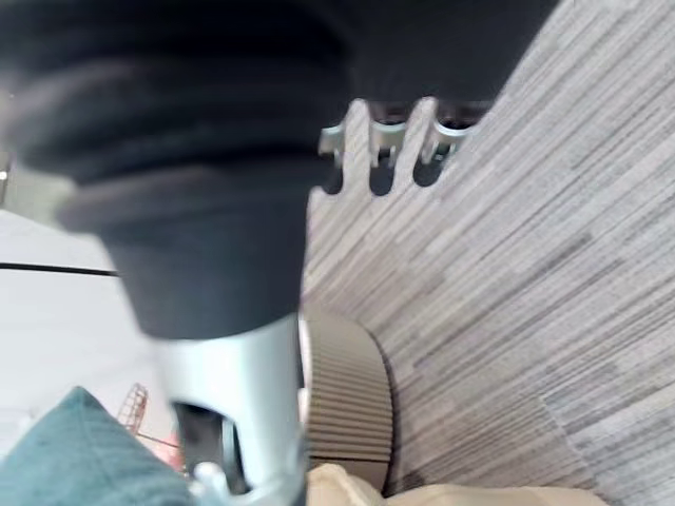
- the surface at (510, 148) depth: 75 cm
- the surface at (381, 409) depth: 69 cm
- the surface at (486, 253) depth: 70 cm
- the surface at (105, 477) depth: 13 cm
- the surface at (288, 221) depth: 7 cm
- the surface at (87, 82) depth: 4 cm
